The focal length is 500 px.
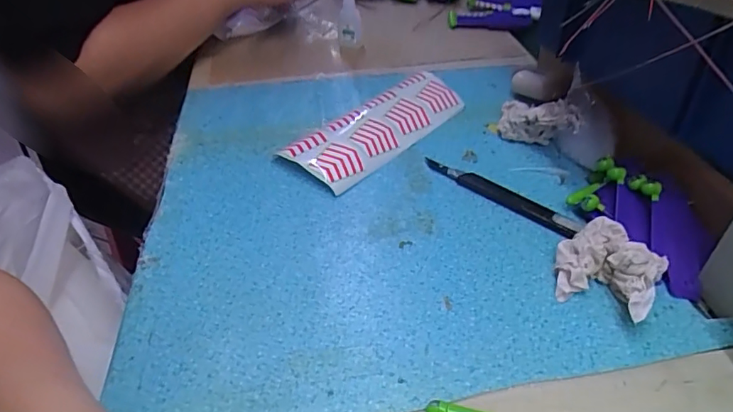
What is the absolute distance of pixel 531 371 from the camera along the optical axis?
32.0cm

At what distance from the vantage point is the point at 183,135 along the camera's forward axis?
0.51 metres

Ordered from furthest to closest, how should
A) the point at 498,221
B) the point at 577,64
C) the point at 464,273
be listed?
the point at 577,64
the point at 498,221
the point at 464,273

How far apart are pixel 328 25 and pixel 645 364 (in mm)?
740

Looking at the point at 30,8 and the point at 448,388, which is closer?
the point at 448,388

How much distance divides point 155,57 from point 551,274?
0.50m

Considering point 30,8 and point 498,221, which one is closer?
point 498,221

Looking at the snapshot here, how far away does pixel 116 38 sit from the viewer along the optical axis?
1.880 feet

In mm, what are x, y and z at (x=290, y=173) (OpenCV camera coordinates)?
(-70, -30, 466)

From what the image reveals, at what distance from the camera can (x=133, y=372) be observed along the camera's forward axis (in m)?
0.32

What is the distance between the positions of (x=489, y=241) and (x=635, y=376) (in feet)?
0.46

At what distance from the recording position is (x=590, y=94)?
471 mm

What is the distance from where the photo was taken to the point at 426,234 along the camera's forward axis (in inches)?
16.18

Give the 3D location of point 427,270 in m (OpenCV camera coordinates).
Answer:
(0.047, 0.049, 0.384)

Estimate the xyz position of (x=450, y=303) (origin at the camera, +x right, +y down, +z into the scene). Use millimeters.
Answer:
(60, 70, 360)

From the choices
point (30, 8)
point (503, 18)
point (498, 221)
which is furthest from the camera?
point (503, 18)

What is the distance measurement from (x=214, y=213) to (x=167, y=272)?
2.75 inches

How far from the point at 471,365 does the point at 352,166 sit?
0.691 feet

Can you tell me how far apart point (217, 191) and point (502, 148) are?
281 mm

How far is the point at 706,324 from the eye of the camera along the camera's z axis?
1.128 feet

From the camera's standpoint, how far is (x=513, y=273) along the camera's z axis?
379 millimetres

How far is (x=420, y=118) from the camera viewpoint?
51.5 cm

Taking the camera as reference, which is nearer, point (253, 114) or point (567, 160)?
point (567, 160)
